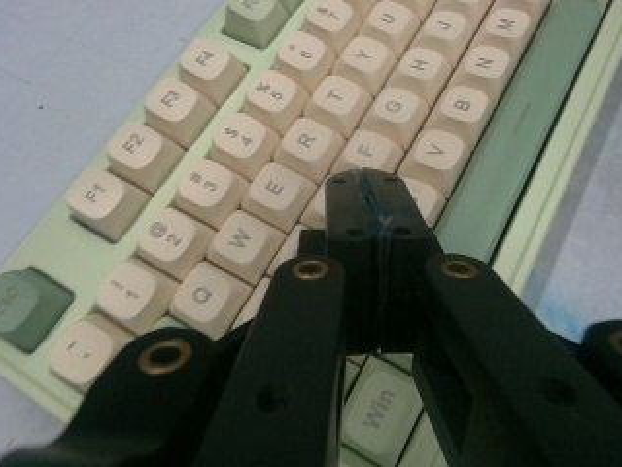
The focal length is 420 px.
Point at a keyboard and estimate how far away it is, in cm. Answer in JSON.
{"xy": [218, 166], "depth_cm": 12.8}
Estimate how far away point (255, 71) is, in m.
0.148
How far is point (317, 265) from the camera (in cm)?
8.1
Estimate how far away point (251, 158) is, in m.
0.130
